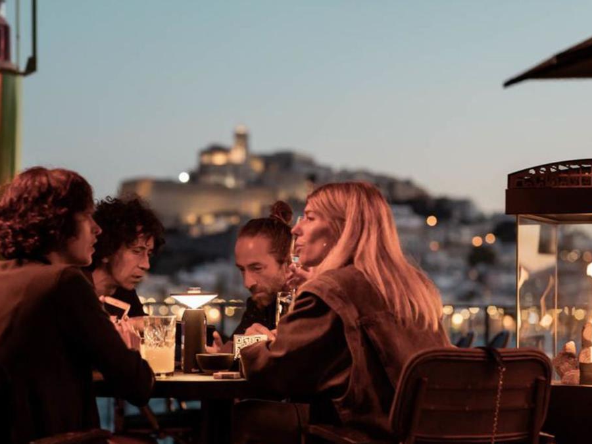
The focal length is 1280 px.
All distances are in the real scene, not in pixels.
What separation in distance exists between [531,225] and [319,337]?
5.81 ft

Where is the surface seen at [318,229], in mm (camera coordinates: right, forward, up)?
(58, 3385, -19)

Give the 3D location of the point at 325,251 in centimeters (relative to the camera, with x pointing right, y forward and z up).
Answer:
(8, 340, -8)

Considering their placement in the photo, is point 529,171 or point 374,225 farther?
point 529,171

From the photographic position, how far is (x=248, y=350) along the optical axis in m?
3.23

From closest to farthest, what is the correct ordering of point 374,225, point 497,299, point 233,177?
1. point 374,225
2. point 497,299
3. point 233,177

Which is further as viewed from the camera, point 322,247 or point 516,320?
point 516,320

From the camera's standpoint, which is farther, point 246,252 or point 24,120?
point 24,120

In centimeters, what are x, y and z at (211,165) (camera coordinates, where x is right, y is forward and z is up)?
(-266, 4014, 178)

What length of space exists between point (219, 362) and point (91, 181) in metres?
0.67

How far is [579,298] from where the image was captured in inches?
181

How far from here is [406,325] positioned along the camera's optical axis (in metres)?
3.16

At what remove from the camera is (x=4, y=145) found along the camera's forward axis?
7.15 metres

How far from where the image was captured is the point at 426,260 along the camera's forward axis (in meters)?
35.8

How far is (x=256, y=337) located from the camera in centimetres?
367

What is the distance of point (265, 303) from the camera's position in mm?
4331

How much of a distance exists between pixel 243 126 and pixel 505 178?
47.9 metres

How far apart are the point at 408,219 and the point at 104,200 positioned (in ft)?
22.2

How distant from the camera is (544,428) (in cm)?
431

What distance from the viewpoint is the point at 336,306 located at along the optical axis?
311cm

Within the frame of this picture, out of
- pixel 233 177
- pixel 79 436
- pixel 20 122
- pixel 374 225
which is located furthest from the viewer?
pixel 233 177

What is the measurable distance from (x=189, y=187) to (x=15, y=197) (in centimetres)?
3268

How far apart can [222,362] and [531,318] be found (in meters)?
1.59
